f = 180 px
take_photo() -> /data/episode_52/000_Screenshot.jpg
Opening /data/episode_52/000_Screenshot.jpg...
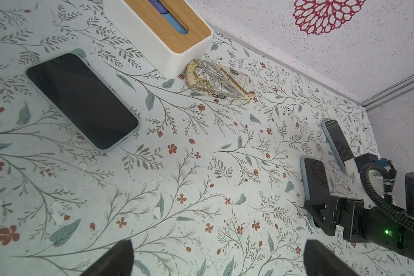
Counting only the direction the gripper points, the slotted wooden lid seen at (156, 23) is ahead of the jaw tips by 30 cm.
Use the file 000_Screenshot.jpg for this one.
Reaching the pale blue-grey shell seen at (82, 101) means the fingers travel 20 cm left, 2 cm up and 20 cm forward.
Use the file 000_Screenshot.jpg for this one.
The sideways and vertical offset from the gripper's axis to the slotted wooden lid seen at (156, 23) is 11 cm left and 12 cm up.
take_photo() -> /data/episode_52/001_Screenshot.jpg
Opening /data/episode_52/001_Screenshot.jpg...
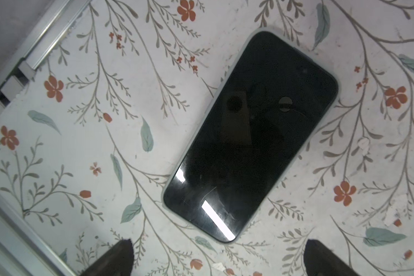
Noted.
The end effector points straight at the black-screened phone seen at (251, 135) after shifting 2 cm right and 3 cm up.
